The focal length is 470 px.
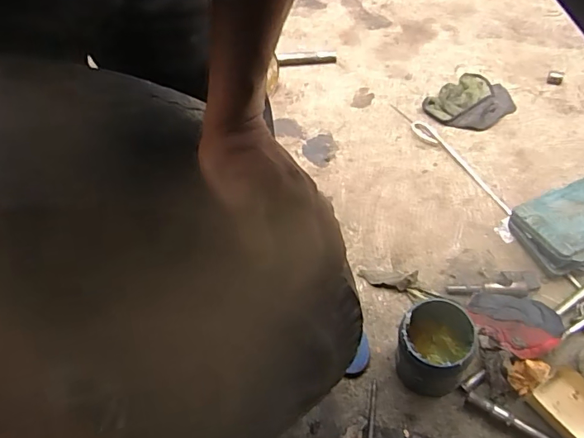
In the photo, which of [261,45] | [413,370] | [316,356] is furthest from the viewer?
[413,370]

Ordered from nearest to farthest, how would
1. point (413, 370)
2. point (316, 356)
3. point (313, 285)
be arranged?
1. point (313, 285)
2. point (316, 356)
3. point (413, 370)

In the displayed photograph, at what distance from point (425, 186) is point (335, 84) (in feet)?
1.485

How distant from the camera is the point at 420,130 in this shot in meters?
1.266

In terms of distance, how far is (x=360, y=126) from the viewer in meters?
1.309

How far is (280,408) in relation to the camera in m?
0.598

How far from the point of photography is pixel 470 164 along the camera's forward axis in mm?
1182

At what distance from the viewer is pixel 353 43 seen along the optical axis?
149.1 centimetres

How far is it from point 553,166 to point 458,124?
268mm

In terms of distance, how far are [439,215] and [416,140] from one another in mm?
250

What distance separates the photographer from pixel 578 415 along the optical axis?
0.822 meters

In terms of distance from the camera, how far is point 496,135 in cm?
123.3

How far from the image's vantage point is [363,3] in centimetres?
165.9

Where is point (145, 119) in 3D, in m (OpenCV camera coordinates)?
(-0.110, -0.075, 0.375)

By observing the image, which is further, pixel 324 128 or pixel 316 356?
pixel 324 128

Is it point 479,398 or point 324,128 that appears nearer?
point 479,398

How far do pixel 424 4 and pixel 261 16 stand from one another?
1461 mm

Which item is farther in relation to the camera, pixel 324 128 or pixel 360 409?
pixel 324 128

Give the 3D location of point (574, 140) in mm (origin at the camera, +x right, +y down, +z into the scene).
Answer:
(803, -220, 1281)

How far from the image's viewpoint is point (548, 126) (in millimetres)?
1213

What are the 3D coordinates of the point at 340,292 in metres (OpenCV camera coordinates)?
(0.053, 0.078, 0.483)

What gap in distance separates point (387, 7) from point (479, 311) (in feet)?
3.610

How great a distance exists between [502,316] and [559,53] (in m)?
0.944
